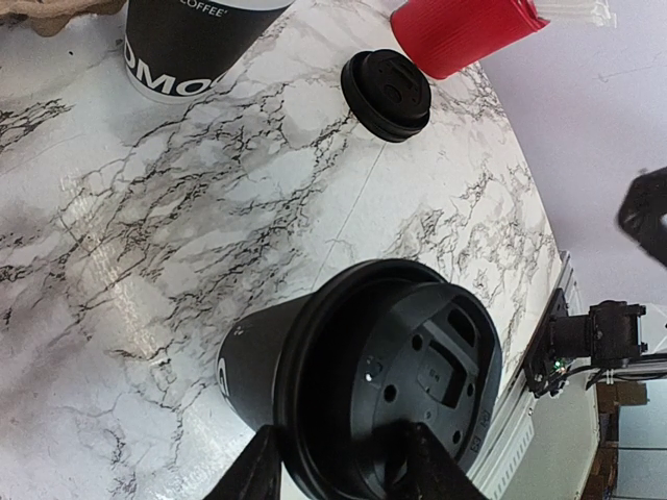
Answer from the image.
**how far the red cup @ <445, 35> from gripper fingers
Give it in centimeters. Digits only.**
37.5

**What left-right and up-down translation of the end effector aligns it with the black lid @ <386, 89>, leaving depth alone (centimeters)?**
3.6 right, 10.2 up

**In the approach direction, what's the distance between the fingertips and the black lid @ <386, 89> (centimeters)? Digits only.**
23.5

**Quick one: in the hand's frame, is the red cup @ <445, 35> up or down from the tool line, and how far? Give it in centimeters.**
17.0 up

